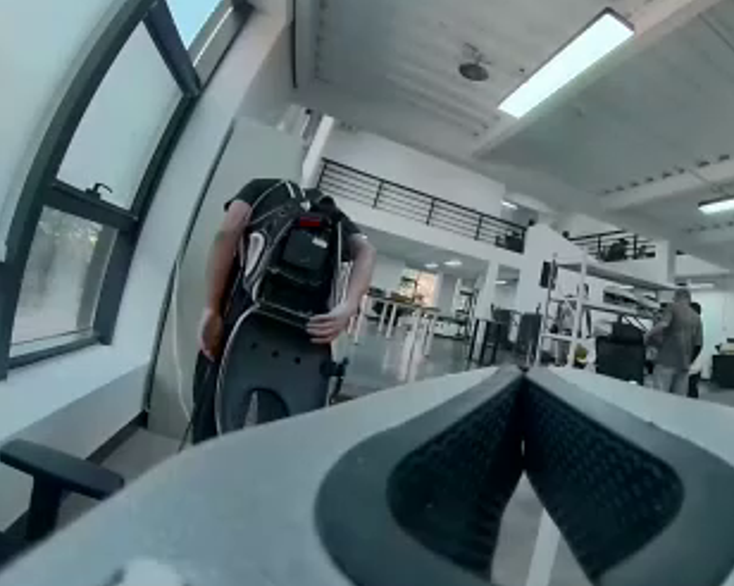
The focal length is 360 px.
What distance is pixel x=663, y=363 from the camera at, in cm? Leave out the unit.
269

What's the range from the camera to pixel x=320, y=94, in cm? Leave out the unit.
319

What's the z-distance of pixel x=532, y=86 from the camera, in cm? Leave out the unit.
172

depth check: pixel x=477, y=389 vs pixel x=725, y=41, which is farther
pixel x=725, y=41

